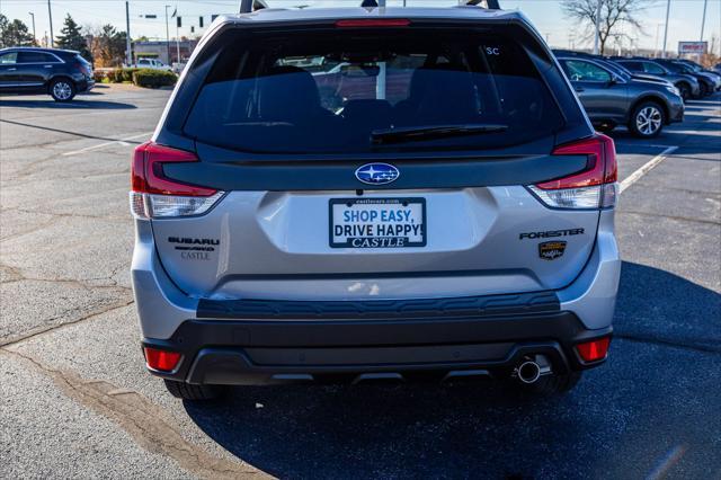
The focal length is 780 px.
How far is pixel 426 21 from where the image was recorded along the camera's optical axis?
120 inches

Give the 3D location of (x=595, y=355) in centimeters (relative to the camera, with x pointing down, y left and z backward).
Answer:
(47, -96, -318)

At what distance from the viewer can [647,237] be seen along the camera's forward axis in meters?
7.55

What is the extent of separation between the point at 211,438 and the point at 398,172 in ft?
5.06

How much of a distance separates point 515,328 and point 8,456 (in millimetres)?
2209

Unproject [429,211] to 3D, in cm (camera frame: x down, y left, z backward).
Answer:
(-11, -26, -290)

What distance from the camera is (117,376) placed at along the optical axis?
4.21 meters

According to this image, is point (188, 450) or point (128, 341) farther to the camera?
point (128, 341)

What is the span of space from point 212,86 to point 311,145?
52 cm

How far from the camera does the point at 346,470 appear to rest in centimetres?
325

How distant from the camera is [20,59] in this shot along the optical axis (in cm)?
2686

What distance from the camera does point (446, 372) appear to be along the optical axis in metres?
3.01

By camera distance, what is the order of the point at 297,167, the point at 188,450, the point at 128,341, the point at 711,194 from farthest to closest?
the point at 711,194 > the point at 128,341 > the point at 188,450 > the point at 297,167

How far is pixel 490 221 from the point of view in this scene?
2.94 metres

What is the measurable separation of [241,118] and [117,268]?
369cm

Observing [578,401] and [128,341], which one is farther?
[128,341]

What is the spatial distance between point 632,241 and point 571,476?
15.1 ft

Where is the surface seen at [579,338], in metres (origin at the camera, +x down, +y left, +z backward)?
(0.39, -0.86, -3.06)

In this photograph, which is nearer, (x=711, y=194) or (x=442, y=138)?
(x=442, y=138)

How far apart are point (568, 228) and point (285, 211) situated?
1.09 meters

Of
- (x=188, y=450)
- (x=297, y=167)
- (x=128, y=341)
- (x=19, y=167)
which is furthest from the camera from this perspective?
(x=19, y=167)

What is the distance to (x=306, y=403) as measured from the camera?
3922mm

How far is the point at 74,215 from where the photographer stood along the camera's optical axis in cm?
845
